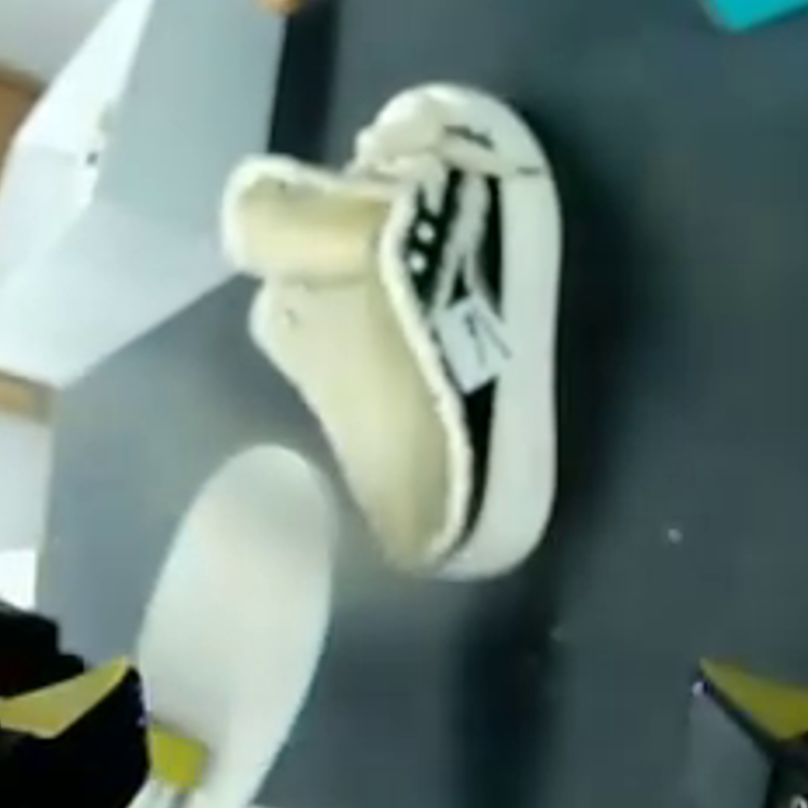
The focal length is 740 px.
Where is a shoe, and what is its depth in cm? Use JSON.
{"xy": [405, 266], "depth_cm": 28.3}
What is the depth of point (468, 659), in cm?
33.4
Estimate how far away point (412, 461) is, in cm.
33.5
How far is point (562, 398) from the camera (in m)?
0.331
